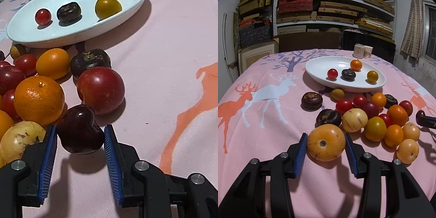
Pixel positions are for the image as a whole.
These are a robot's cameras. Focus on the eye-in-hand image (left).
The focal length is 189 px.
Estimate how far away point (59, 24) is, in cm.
30.6
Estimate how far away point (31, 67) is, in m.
0.232
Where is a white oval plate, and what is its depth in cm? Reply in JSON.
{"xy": [25, 33], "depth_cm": 31.9}
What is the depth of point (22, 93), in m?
0.160
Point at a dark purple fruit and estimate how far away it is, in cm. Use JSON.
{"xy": [79, 132], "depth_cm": 11.1}
